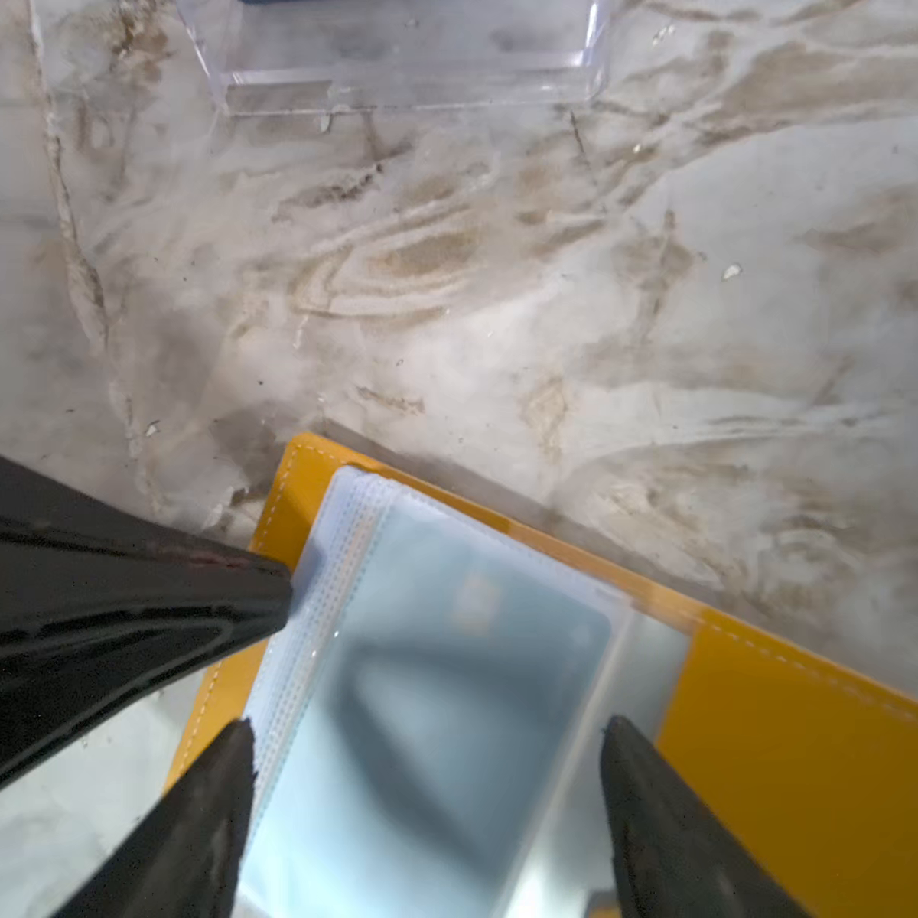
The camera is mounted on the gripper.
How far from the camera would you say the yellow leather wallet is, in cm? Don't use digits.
ten centimetres
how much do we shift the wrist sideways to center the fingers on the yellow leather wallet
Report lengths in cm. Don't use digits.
right nine centimetres
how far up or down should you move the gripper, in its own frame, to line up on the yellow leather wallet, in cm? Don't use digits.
down one centimetre
